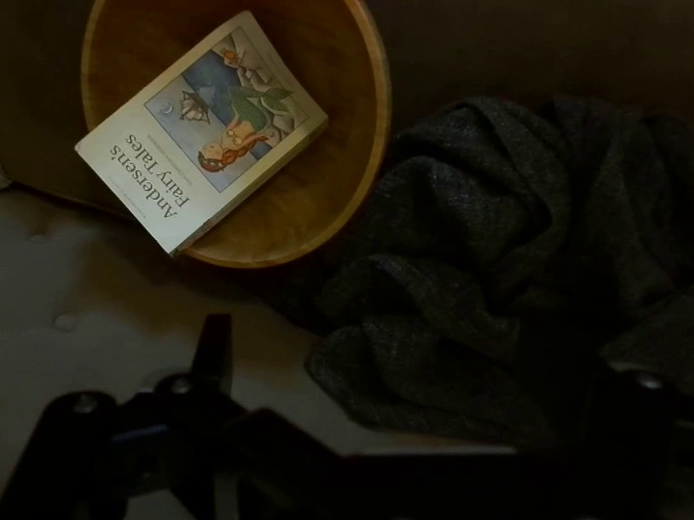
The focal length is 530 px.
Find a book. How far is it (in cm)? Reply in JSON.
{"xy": [225, 117], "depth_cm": 47.4}
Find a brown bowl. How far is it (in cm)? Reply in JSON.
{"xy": [141, 35], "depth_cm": 47.7}
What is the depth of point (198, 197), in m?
0.469
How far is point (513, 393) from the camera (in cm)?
50.2
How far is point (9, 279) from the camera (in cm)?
57.2
